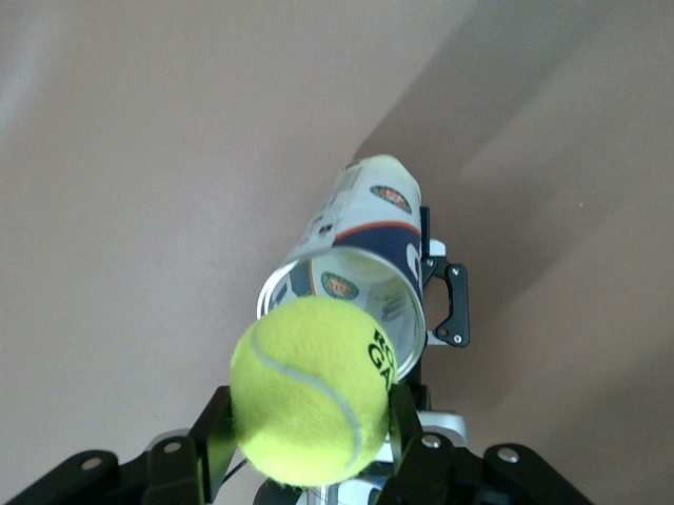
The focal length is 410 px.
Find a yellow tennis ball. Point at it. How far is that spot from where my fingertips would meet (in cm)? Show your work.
Where the fingertips would meet: pixel (312, 402), depth ~ 16.4 cm
Yellow tennis ball: pixel (312, 389), depth ~ 12.4 cm
Ahead = object depth - fingertip depth = 12.4 - 16.4 = -4.0 cm
Right of the fingertips ~ 0.3 cm
Down from the fingertips ~ -1.8 cm
Straight-line distance = sqrt(ahead**2 + right**2 + down**2) = sqrt((-4.0)**2 + 0.3**2 + (-1.8)**2) = 4.4 cm
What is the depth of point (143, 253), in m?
0.41
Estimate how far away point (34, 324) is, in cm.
46.2
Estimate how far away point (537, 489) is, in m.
0.09
